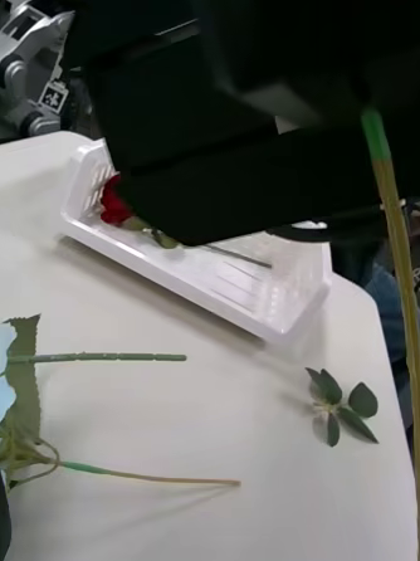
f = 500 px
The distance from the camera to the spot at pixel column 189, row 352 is 23 in.
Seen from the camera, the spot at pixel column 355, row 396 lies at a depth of 25 in.
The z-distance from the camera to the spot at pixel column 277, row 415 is 22 in.
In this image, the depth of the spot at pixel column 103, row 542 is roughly 14 in.
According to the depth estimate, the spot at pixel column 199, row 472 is 18 in from the camera.
